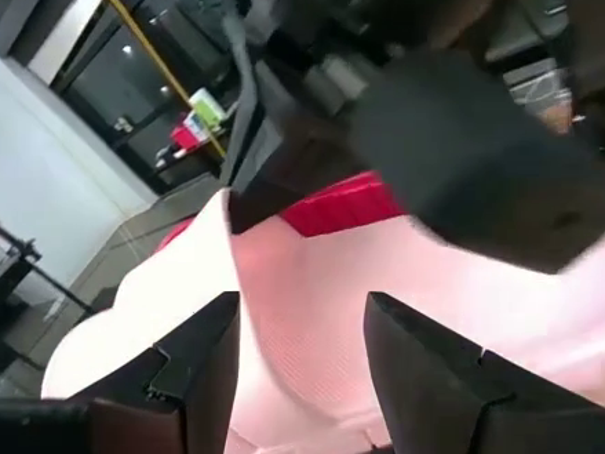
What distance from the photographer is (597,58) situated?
469 millimetres

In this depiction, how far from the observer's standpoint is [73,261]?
14.917ft

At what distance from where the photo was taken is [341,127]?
13.5 centimetres

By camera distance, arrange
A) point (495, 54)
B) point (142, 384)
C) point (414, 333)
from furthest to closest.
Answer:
1. point (495, 54)
2. point (414, 333)
3. point (142, 384)

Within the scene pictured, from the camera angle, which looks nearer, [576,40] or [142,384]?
[142,384]

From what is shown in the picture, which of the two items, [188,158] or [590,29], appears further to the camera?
[188,158]

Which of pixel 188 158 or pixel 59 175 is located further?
pixel 59 175

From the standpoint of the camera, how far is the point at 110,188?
5105mm

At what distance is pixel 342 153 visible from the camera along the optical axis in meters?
0.166

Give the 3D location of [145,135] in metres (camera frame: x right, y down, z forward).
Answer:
(-1.845, -1.063, 5.101)

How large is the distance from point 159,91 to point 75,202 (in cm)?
151.5

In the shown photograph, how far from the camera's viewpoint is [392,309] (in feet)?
0.305

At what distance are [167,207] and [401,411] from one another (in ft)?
16.875

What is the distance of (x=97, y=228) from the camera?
15.984ft

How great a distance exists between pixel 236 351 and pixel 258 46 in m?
0.105

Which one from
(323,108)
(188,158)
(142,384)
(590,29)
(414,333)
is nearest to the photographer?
(142,384)

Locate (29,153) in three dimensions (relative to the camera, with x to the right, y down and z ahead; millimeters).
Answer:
(-2862, -767, 4441)

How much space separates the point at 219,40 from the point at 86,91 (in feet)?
6.102

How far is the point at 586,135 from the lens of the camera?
0.566 m

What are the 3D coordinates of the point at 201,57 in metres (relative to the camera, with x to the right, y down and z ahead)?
(-0.975, -1.630, 4.250)

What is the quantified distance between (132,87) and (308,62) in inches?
201.60

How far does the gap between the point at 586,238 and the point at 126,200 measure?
558.9 cm

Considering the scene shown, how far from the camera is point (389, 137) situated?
0.316 feet
